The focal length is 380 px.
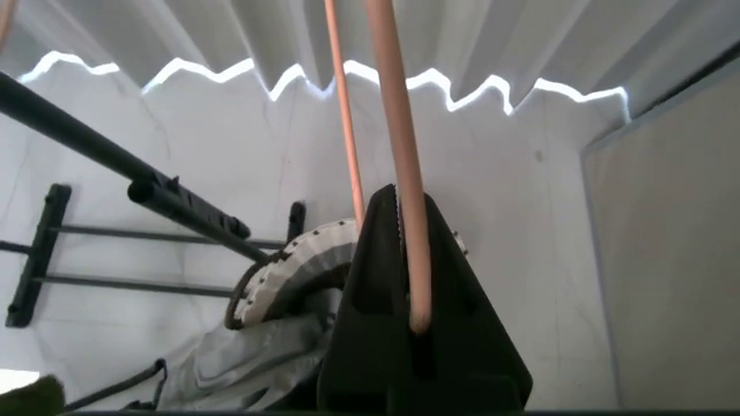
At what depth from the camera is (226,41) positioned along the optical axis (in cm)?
106.9

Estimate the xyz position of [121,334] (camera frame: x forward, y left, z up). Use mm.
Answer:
(1016, 675, -346)

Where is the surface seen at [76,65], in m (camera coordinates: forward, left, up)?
(1.224, 0.966, 0.479)

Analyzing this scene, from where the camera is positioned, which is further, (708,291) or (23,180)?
(23,180)

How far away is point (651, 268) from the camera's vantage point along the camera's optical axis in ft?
2.931

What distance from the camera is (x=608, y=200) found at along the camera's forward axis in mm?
1043

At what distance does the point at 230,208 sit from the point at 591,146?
1106 mm

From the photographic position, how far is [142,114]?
118.0 centimetres

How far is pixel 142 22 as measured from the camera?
1.024m

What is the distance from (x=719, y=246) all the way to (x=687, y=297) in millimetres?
131

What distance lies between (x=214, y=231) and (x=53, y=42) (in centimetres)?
112.3

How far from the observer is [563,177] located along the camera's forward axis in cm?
112.5

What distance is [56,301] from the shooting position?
40.87 inches

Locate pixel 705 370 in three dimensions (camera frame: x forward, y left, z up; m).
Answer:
(0.751, -0.693, -0.330)

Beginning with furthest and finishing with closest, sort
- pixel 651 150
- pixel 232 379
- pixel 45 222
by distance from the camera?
pixel 45 222 → pixel 651 150 → pixel 232 379

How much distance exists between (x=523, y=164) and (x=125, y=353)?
49.48 inches

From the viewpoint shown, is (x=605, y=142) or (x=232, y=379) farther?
(x=605, y=142)

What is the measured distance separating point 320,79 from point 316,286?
619 millimetres

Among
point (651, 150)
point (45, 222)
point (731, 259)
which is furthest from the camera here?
point (45, 222)

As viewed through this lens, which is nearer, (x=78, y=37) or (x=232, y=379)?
(x=232, y=379)

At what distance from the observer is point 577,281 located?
1.048 m

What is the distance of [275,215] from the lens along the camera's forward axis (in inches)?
43.21

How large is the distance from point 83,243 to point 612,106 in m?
1.662
